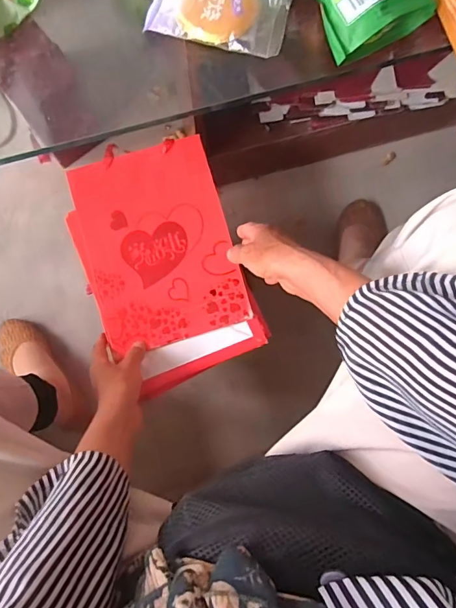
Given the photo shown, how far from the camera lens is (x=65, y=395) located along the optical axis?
728 mm

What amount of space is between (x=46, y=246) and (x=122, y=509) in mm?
611

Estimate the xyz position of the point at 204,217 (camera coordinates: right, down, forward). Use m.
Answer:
(-0.032, -0.117, 0.576)

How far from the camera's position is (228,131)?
786 millimetres

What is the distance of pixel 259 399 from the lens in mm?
835

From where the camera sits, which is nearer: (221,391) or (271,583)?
(271,583)

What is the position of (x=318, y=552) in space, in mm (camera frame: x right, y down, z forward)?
(58, 158, 287)

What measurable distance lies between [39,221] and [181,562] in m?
0.737

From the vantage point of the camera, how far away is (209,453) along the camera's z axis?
817mm

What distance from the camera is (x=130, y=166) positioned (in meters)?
0.573

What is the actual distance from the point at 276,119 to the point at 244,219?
0.195m

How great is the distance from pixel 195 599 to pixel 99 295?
1.248 feet

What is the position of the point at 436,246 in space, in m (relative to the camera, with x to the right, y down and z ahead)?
(0.180, -0.051, 0.380)

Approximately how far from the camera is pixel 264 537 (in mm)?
298

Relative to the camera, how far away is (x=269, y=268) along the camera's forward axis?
1.411 feet

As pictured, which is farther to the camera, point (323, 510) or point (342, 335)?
point (342, 335)

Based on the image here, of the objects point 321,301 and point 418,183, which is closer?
point 321,301

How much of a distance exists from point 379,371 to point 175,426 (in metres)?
0.518

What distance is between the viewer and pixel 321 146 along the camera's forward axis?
2.665 feet

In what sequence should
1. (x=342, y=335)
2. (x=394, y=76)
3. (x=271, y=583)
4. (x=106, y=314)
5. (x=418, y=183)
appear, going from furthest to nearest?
(x=418, y=183)
(x=394, y=76)
(x=106, y=314)
(x=342, y=335)
(x=271, y=583)

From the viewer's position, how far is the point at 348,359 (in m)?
0.373

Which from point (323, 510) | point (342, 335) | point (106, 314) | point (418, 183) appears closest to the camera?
point (323, 510)

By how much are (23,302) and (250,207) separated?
1.581 ft
